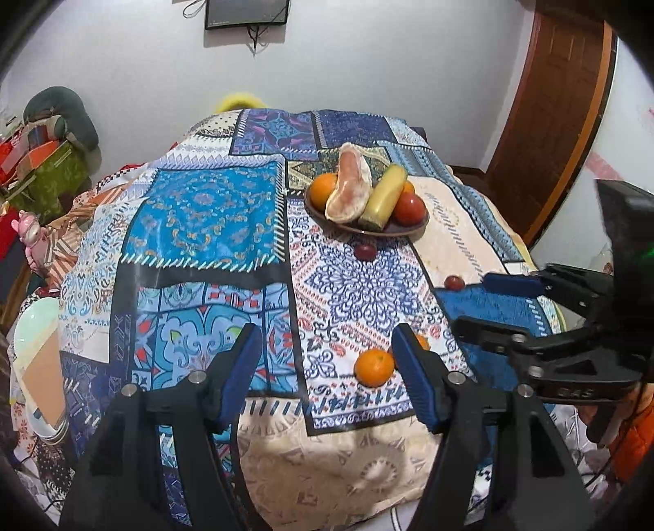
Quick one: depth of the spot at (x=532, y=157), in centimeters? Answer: 138.7 cm
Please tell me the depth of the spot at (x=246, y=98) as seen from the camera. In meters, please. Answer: 1.088 m
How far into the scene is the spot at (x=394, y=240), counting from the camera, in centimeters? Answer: 34.0 cm
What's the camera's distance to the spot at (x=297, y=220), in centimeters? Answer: 34.1 cm
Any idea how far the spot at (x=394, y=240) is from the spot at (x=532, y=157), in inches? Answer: 80.5 in
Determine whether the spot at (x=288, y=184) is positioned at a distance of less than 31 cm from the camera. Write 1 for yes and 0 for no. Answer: 0
